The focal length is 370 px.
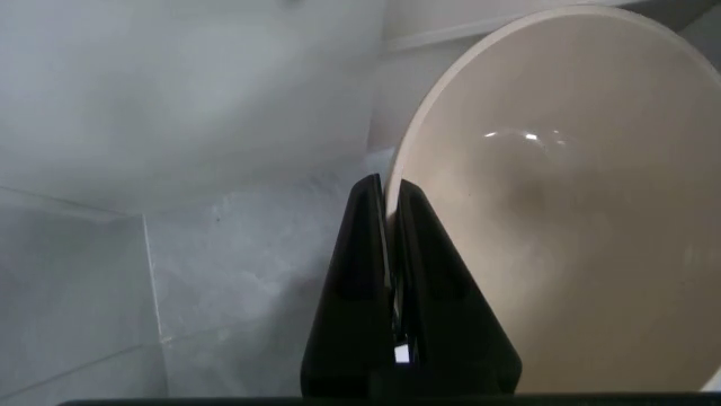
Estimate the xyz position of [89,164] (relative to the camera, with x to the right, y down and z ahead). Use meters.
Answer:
(-0.279, -0.045, 0.376)

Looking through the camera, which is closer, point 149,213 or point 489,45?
point 489,45

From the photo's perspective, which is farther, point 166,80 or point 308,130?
point 308,130

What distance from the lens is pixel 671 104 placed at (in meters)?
0.144

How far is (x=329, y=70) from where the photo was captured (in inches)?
12.22

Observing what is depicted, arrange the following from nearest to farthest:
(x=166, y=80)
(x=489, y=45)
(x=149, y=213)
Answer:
(x=489, y=45)
(x=166, y=80)
(x=149, y=213)

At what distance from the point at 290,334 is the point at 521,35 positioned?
65.4 centimetres

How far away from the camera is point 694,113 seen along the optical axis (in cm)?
14.0

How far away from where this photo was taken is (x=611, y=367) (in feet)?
0.459

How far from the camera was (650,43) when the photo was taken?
13.4cm

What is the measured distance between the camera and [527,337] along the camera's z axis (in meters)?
0.161

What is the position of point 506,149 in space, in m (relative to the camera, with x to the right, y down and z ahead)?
(0.070, -0.028, 0.175)

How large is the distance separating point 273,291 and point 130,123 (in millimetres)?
439

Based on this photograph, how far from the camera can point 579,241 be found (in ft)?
0.561

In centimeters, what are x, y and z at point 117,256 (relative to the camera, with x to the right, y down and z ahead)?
(-38.1, 7.7, 57.4)

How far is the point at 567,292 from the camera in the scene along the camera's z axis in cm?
16.5

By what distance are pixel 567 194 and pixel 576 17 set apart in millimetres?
80

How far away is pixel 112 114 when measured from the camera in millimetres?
293

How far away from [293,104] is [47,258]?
1.166 feet

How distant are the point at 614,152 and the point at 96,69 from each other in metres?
0.301

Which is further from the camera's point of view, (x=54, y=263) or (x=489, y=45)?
(x=54, y=263)

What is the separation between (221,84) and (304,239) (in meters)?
0.444

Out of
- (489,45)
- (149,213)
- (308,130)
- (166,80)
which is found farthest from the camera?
(149,213)
